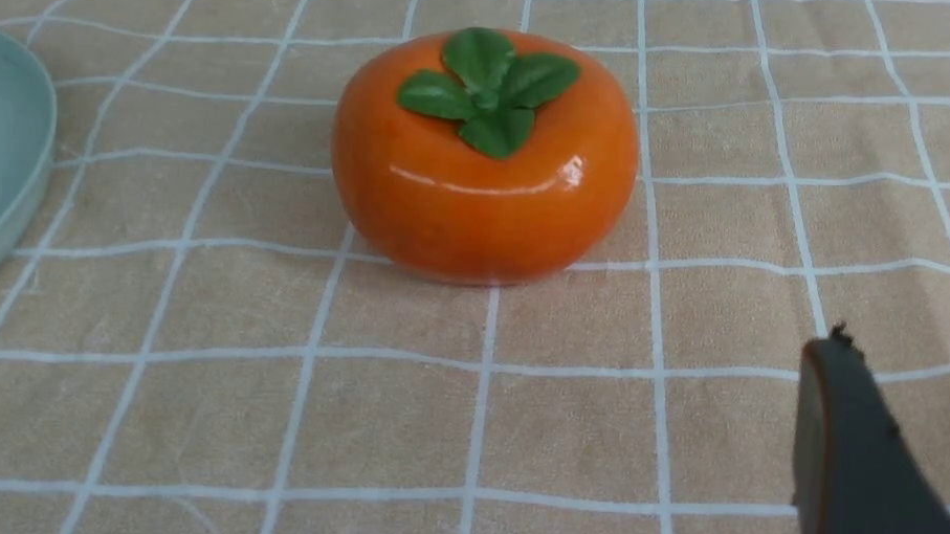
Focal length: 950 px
the persimmon breadth ... 3.4 in
the persimmon depth from viewpoint ... 10.3 in
